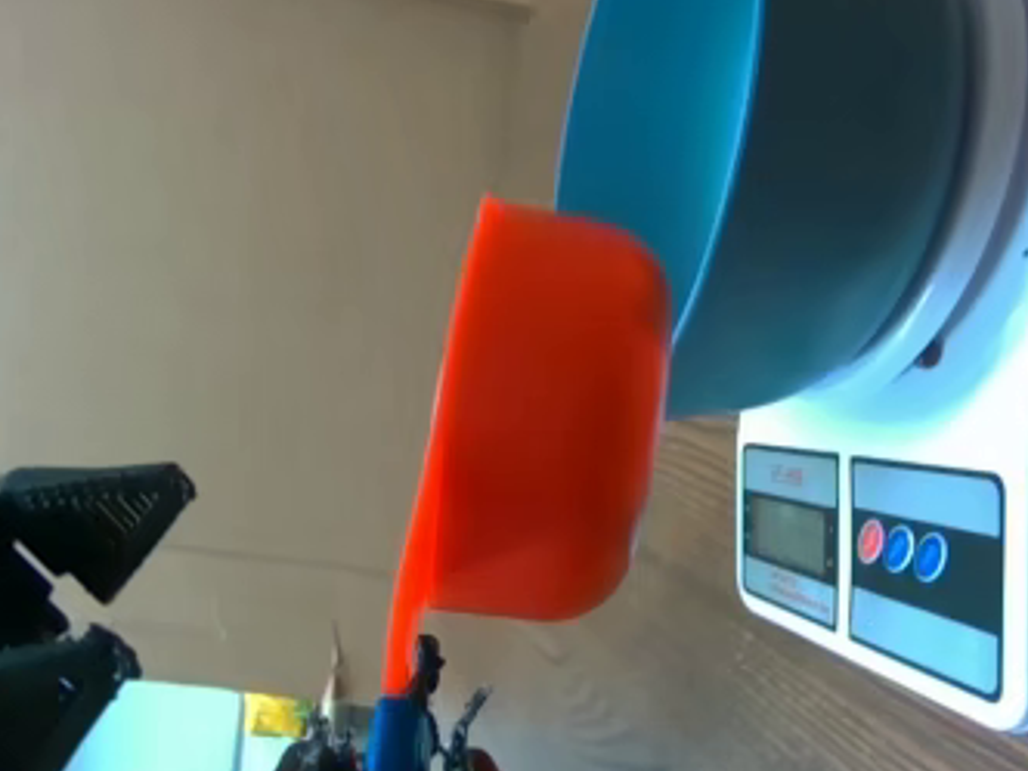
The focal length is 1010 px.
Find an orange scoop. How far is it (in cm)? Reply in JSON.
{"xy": [549, 382], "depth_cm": 12.8}
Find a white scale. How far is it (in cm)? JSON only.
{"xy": [908, 466], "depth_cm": 27.6}
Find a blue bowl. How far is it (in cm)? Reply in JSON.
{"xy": [772, 75], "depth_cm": 20.6}
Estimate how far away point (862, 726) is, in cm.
31.9
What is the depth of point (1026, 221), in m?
0.239
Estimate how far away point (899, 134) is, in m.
0.222
